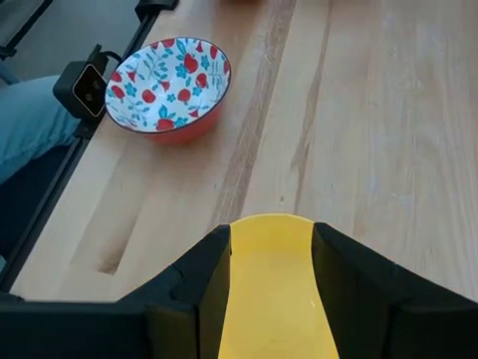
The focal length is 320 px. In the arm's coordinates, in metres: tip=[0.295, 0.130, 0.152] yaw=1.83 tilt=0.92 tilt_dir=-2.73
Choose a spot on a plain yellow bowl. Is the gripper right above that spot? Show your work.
Plain yellow bowl: at (277, 327)
Going straight down, the gripper lands at: (290, 311)
Gap right in the picture ≈ -0.010 m
Gap up in the picture ≈ -0.011 m
Picture right, in the arm's axes = (cos(yaw), sin(yaw)) = (cos(1.83), sin(1.83)) = (-0.256, 0.967)
Picture up, in the arm's axes = (-sin(yaw), cos(yaw)) = (-0.967, -0.256)
Move = gap right × picture right + gap up × picture up = -0.010 × (-0.256, 0.967) + (-0.011) × (-0.967, -0.256) = (0.013, -0.007) m
Target = tip + move = (0.295, 0.130) + (0.013, -0.007) = (0.308, 0.123) m
Length of the move = √(0.013² + (-0.007)²) = 0.015 m
Lined up (within 0.02 m)? 0.015 < 0.02, so yes
